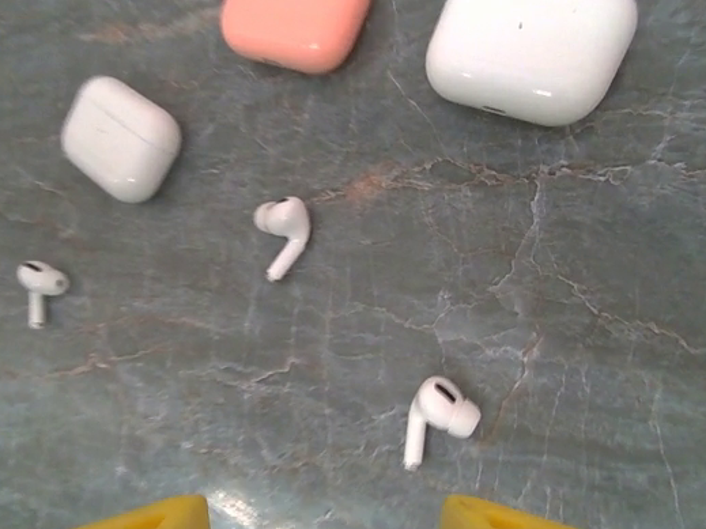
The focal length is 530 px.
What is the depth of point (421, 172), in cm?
19.3
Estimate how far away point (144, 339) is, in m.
0.24
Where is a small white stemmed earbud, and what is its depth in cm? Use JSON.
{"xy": [42, 282], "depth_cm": 25.5}
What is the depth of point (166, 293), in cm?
23.7
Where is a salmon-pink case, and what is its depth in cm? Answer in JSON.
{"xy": [306, 34], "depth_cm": 19.6}
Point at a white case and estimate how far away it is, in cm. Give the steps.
Location: (532, 59)
Edge pixels: (426, 61), (620, 61)
Size in pixels = 620 − 426 = 194 px
True size ≈ 5.9 cm
Distance = focal length × true size ÷ size in pixels = 530 × 5.9 ÷ 194 = 16.1 cm
